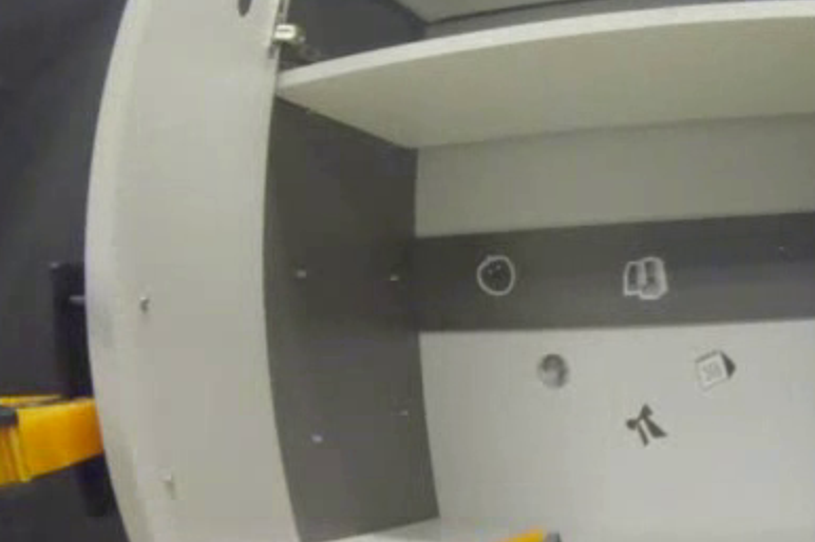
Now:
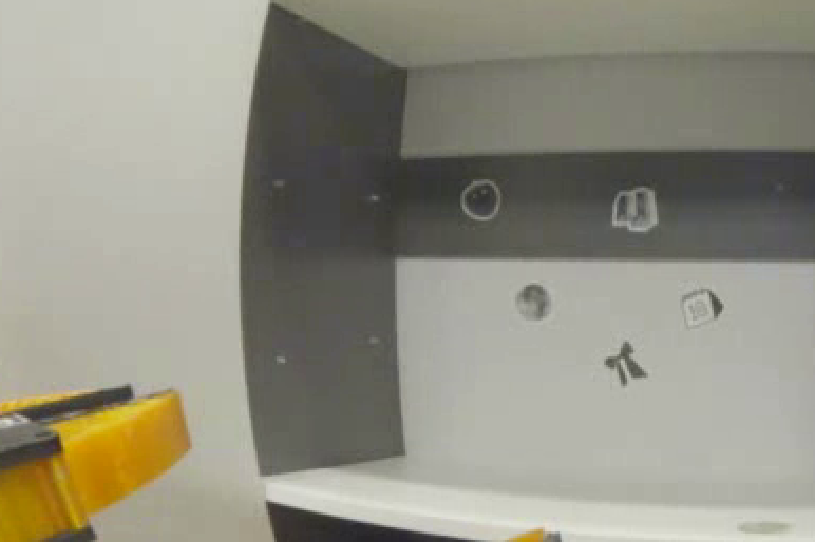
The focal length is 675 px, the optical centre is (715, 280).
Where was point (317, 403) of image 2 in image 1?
[352, 474]
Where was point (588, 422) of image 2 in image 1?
[611, 483]
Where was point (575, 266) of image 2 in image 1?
[591, 335]
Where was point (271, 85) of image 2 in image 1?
[282, 174]
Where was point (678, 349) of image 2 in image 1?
[695, 409]
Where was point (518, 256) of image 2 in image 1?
[535, 327]
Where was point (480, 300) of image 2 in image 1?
[502, 371]
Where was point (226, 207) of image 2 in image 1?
[252, 298]
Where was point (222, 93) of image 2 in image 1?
[239, 190]
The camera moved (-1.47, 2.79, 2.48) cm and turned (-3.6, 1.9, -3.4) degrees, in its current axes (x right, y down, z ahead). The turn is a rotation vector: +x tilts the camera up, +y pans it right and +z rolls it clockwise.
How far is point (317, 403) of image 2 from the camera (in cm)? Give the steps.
In image 1: (352, 474)
Lens distortion: too large to triangulate
Depth by eye ≈ 54.3 cm
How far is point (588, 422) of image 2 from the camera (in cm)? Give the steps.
In image 1: (611, 483)
Lens distortion: too large to triangulate
Depth by eye ≈ 72.8 cm
